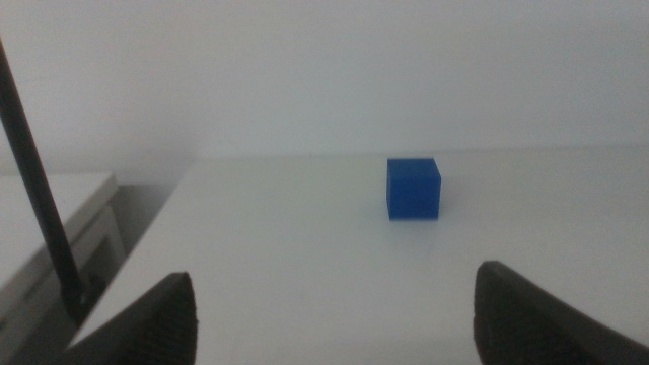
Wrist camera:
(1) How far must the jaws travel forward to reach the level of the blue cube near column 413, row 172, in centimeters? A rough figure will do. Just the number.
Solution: 34
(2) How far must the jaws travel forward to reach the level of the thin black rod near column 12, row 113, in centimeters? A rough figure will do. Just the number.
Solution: 29
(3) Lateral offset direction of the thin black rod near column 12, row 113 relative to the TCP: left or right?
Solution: left
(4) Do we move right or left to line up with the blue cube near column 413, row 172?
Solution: right
